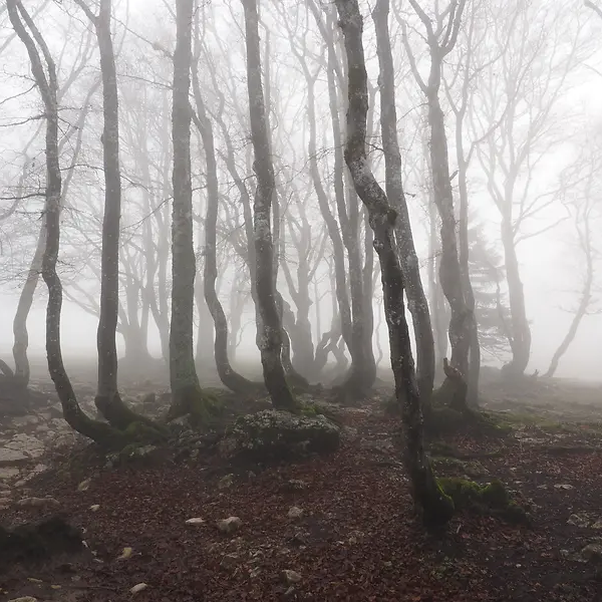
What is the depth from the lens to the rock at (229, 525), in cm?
558.6
